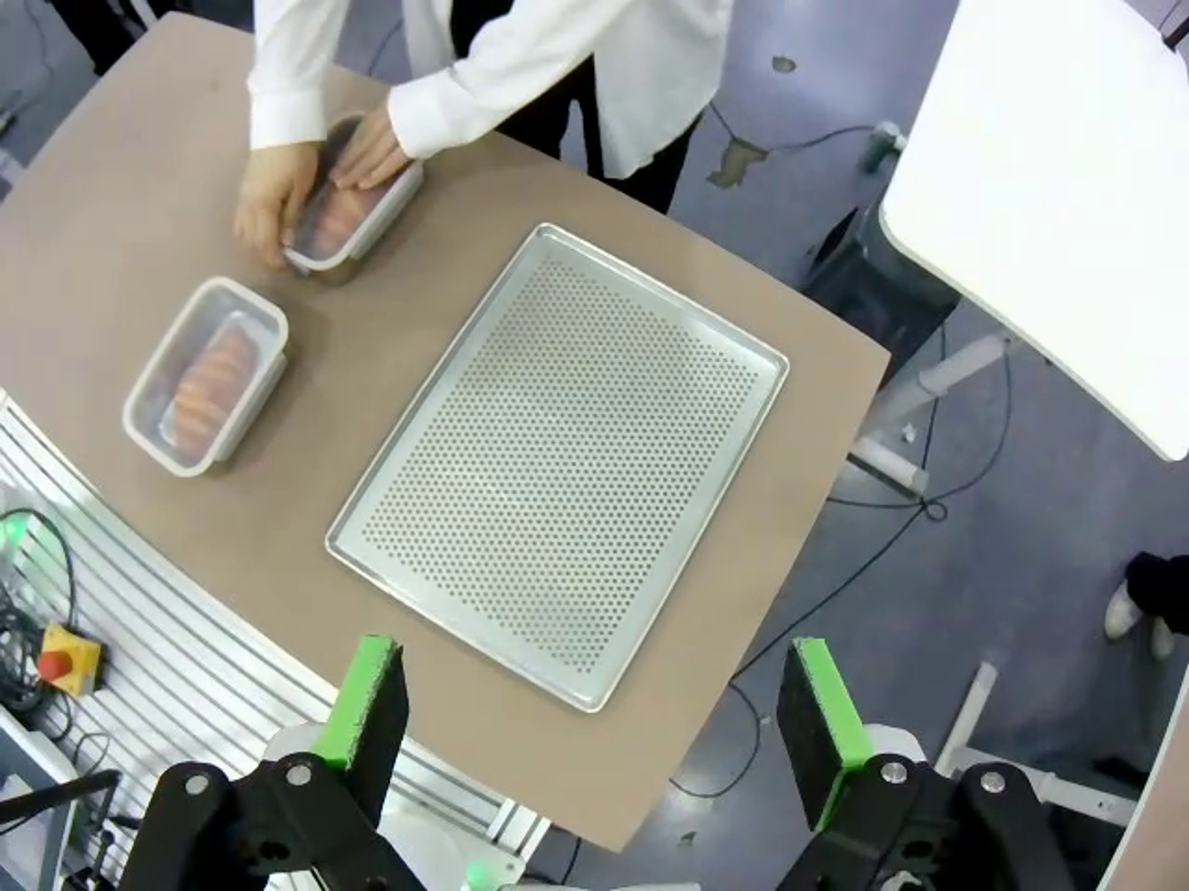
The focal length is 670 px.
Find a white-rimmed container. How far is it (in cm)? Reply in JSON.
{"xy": [220, 305], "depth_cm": 62.9}
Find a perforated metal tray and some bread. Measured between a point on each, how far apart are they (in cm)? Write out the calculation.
Perforated metal tray: pixel (539, 496), depth ≈ 64.3 cm
Bread: pixel (212, 385), depth ≈ 60.6 cm
Gap across the image ≈ 35.3 cm
Depth gap = 64.3 − 60.6 = 3.7 cm
Total distance = √(gap across the image² + depth gap²) = √(35.3² + 3.7²) = 35.5 cm
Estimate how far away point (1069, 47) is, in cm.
87.6
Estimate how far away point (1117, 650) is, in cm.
154.5
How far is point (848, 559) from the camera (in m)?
1.56
